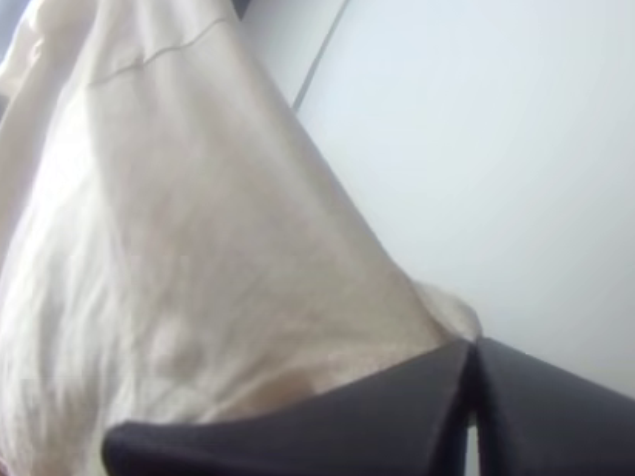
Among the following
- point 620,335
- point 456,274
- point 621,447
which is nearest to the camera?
point 621,447

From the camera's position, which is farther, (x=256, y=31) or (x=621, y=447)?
(x=256, y=31)

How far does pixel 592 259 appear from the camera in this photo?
0.614 m

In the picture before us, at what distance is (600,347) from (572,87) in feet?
1.181

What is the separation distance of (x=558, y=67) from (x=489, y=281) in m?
0.332

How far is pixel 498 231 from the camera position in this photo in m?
0.741

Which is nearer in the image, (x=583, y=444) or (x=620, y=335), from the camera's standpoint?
(x=583, y=444)

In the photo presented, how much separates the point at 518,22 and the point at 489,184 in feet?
0.852

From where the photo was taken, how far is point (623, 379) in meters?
0.569

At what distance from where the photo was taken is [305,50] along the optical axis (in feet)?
4.079

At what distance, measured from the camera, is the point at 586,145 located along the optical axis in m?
0.625

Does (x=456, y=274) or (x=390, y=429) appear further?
(x=456, y=274)

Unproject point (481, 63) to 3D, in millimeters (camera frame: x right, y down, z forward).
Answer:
(252, -280, 782)

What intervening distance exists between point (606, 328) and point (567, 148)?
251 millimetres

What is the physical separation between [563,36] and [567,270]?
33.9 cm

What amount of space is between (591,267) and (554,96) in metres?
0.249

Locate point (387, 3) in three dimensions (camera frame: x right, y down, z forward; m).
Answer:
(0.121, -0.472, 0.994)

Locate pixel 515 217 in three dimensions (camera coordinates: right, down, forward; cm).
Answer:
(28.1, -2.8, 71.8)

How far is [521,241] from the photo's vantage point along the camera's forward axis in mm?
707

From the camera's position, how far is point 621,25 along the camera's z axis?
579mm

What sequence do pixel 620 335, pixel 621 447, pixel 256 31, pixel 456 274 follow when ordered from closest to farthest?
1. pixel 621 447
2. pixel 620 335
3. pixel 456 274
4. pixel 256 31

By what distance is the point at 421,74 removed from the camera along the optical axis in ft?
2.939

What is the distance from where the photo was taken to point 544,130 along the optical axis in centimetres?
68.0
